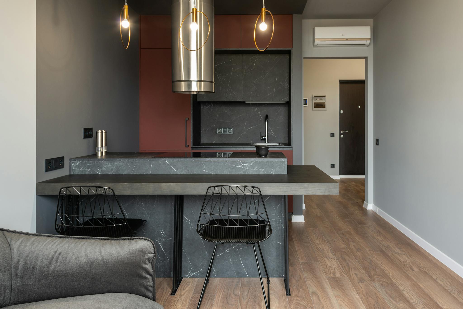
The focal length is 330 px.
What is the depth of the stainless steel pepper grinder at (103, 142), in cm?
301.4
